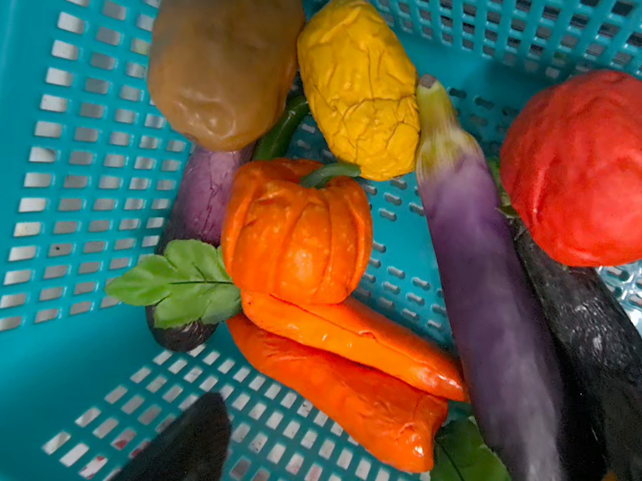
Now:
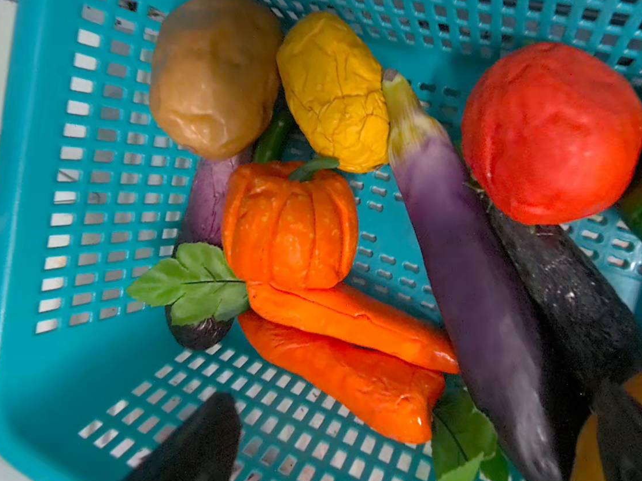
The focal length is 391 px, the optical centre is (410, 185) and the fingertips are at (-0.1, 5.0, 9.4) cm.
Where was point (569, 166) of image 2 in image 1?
[631, 216]
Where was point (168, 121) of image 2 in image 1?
[170, 106]
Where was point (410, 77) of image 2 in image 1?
[443, 82]
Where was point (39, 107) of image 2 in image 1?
[12, 73]
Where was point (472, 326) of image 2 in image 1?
[491, 361]
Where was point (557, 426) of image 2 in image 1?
[572, 474]
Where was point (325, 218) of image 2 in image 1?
[342, 233]
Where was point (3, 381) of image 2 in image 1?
out of view
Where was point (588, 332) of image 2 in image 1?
[614, 380]
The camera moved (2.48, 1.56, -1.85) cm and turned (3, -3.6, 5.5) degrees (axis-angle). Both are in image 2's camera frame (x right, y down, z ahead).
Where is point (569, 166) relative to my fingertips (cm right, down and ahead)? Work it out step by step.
Match in image 1: (631, 216)
Lens distortion: small
Without the rotation = (631, 216) rotated by (-3, 3.6, -5.5) degrees = (669, 215)
Shift in x = 669 - 569 = 100 px
Pixels from centre = 669 - 410 = 259 px
Depth = (focal length * move right - pixels from centre * move ahead) / shift = (391 * 2.48 - 259 * (-1.85)) / 100 = (969.68 - (-479.15)) / 100 = 1448.83 / 100 = 14.5 cm
Right of the camera = (x - centre x) * depth / focal length = (569 - 410) * 14.5 / 391 = 5.9 cm
Down from the camera = (y - centre y) * depth / focal length = (166 - 185) * 14.5 / 391 = -0.7 cm
From the fingertips = (right, down, depth) - fingertips = (5.9, -0.7, 14.5) - (-0.1, 5.0, 9.4) = (6.0, -5.7, 5.1) cm
Would closing now pinch that exact spot? no
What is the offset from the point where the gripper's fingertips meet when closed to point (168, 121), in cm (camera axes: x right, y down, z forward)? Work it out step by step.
Match in image 1: (170, 106)
Lens distortion: small
Without the rotation = (170, 106) rotated by (-3, 3.6, -5.5) degrees = (199, 151)
Shift in x = 199 - 168 = 31 px
Pixels from centre = 199 - 410 = -211 px
Depth = (focal length * move right - pixels from centre * move ahead) / shift = (391 * 2.48 - (-211) * (-1.85)) / 31 = (969.68 - 390.35) / 31 = 579.33 / 31 = 18.7 cm
Right of the camera ~ -11.6 cm
Down from the camera ~ -2.9 cm
From the fingertips = (right, down, depth) - fingertips = (-11.6, -2.9, 18.7) - (-0.1, 5.0, 9.4) = (-11.5, -7.9, 9.3) cm
Would closing now pinch that exact spot? no
